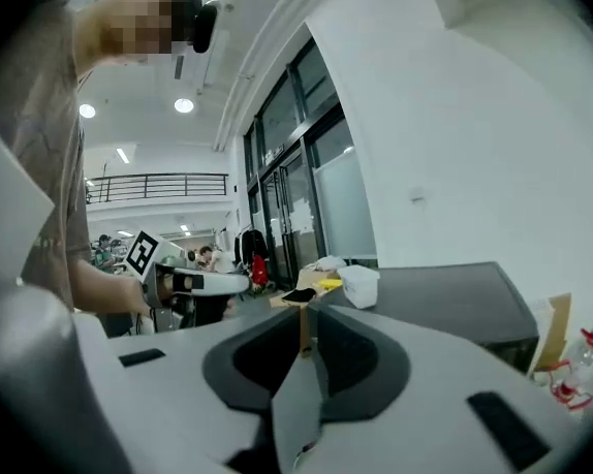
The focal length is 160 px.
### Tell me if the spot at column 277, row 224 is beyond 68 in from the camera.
Yes

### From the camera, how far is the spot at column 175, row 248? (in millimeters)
Roughly 216 mm

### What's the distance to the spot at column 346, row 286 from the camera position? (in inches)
Roughly 18.0 in

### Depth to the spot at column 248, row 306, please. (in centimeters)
Roughly 272.9 cm

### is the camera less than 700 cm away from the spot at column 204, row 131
Yes

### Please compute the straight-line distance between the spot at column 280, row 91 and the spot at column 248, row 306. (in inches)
Roughly 175.2 in

